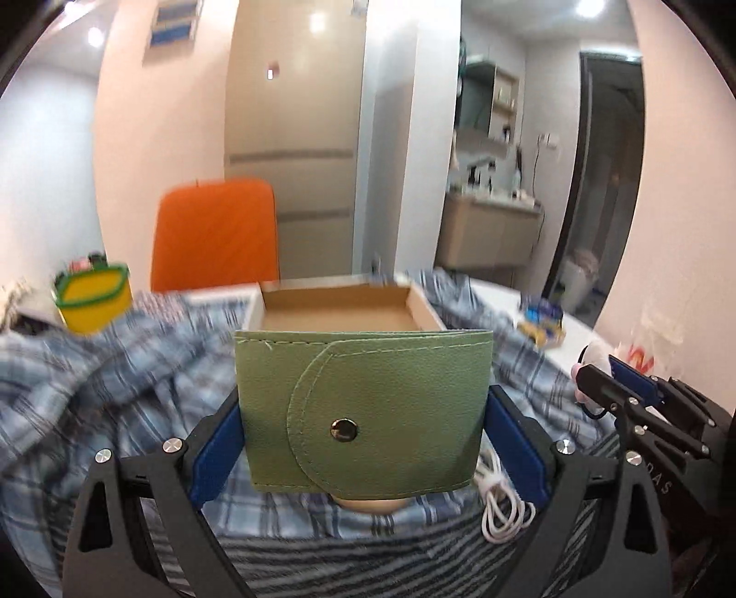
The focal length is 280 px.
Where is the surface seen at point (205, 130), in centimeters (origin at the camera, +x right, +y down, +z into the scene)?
(-83.7, -91.6, 107.5)

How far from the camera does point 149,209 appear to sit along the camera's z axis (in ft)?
3.79

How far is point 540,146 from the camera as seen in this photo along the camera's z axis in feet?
5.02

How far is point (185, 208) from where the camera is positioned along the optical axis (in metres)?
0.57

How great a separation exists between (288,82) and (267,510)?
1.14m

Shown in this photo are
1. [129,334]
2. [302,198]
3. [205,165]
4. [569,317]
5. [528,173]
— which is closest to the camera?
[129,334]

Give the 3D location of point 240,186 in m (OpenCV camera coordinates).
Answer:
(-0.301, -0.287, 0.581)

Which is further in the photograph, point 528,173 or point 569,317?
point 528,173

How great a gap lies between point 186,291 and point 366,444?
722 millimetres

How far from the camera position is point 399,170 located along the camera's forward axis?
3.960 ft

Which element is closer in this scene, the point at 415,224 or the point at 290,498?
the point at 290,498

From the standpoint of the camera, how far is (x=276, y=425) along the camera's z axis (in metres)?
0.09

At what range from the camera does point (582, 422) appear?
0.23 m

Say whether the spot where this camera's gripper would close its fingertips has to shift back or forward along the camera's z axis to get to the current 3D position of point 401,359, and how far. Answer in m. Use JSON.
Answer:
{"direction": "back", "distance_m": 0.037}

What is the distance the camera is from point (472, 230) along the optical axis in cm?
142.1

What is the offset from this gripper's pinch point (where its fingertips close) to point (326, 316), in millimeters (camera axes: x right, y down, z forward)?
(-59, -21, 280)

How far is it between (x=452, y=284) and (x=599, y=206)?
2.96 metres

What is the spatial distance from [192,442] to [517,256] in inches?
77.28

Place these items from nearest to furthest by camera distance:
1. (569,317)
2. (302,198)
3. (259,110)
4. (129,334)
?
(129,334) → (569,317) → (259,110) → (302,198)

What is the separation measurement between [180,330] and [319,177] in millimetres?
834

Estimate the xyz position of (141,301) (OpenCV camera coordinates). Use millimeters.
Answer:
(-354, -9, 340)

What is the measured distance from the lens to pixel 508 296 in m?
0.55

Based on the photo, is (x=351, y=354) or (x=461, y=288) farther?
(x=461, y=288)

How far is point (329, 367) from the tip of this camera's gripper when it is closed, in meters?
0.04

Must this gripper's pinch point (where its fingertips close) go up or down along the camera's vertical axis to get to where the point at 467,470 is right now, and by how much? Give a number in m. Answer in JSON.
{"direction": "down", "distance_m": 0.032}

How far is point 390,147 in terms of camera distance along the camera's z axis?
1.24 m

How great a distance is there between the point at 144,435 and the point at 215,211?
553mm
